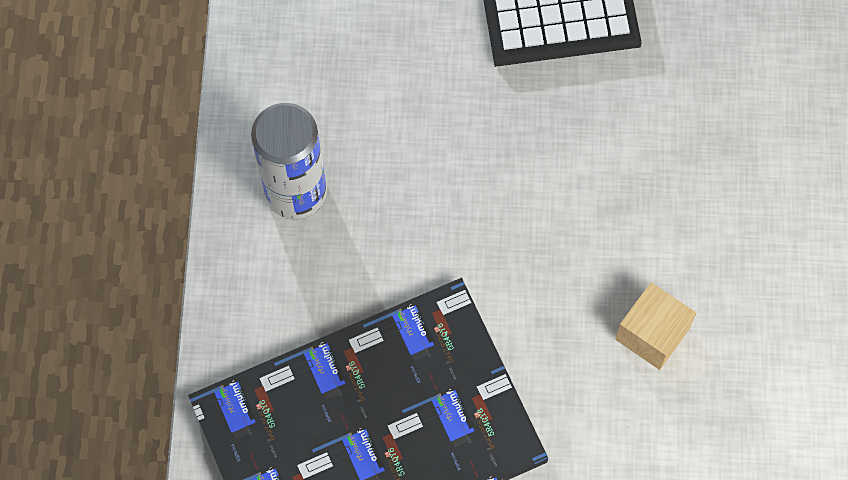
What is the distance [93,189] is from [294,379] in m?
1.09

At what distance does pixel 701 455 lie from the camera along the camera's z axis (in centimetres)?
155.0

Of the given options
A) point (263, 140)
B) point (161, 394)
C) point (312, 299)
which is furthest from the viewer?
point (161, 394)

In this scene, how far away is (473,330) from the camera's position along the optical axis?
156.9cm

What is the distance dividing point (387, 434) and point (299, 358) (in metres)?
0.10

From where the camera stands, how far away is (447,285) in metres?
1.58

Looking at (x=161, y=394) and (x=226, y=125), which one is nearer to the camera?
(x=226, y=125)

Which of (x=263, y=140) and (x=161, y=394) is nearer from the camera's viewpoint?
(x=263, y=140)

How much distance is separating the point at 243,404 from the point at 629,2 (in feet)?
1.61

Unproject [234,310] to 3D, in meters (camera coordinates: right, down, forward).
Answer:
(-0.159, 0.059, 1.594)

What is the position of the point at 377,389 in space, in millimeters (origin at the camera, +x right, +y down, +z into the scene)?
(-38, 122, 1552)

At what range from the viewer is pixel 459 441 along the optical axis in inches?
60.53

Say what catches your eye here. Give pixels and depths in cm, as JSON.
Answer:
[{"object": "block", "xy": [655, 325], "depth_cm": 154.0}]

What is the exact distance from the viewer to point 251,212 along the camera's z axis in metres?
1.62

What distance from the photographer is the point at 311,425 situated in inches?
60.74

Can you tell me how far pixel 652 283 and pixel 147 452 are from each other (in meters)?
1.07

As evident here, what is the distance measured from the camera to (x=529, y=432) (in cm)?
153.9

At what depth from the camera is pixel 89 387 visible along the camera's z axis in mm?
2477
